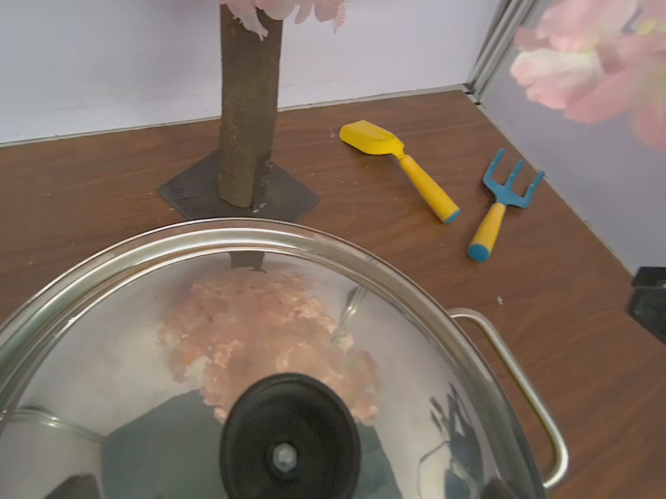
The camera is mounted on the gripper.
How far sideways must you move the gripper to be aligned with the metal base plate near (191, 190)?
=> left by 4.3 inches
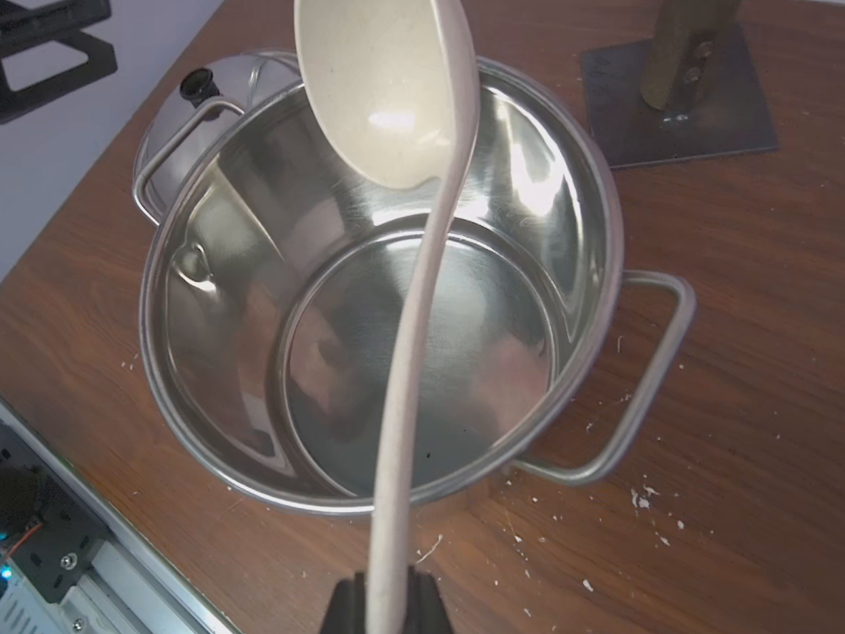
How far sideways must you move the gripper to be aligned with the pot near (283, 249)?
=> left by 2.8 inches
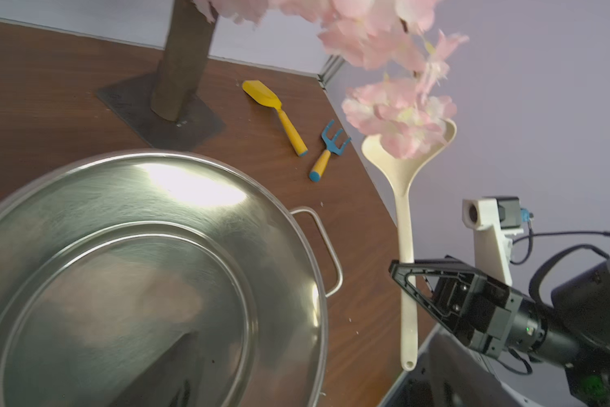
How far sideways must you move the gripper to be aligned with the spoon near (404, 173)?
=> right by 4.2 inches
